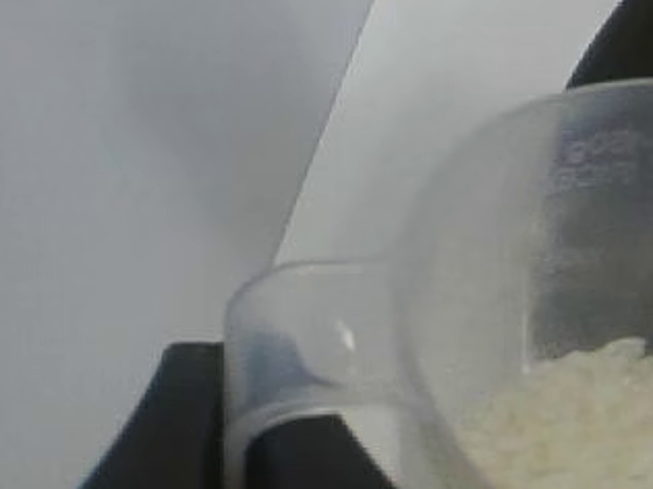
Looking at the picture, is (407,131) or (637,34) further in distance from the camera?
(407,131)

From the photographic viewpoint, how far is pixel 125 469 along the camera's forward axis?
0.091m

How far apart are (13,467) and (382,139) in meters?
0.193

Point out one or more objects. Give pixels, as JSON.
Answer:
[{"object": "scoop", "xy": [602, 318]}]

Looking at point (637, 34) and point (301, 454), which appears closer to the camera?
point (301, 454)

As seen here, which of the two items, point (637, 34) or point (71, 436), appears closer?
point (637, 34)

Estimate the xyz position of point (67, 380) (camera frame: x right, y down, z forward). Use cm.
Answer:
(-9.3, 4.9, 38.5)

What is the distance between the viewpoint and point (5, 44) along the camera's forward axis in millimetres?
345

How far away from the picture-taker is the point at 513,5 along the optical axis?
41.9 centimetres

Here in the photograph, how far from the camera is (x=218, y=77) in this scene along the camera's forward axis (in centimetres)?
41.4

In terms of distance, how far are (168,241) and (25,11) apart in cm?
10.6

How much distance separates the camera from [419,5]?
0.456 m

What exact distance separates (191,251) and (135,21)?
3.67 inches

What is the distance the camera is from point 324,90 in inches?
18.05

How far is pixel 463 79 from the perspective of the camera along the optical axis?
425mm

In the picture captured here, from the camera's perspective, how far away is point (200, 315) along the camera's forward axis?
427mm

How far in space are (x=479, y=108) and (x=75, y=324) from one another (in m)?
0.172

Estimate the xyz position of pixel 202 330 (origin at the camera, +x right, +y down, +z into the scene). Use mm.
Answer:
(-50, 34, 429)
